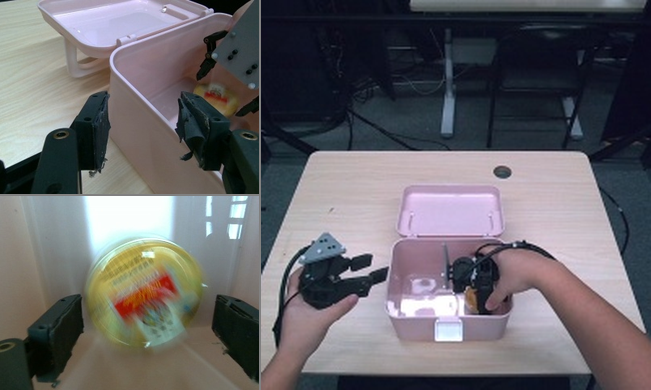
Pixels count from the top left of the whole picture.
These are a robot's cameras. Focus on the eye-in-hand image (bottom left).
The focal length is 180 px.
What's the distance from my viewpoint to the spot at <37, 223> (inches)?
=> 4.5
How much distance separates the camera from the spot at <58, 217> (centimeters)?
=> 11.4
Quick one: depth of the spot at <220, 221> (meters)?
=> 0.117
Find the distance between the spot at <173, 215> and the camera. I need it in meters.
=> 0.115
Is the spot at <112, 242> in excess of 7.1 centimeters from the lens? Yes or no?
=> yes
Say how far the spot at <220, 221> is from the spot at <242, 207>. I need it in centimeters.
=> 1.5
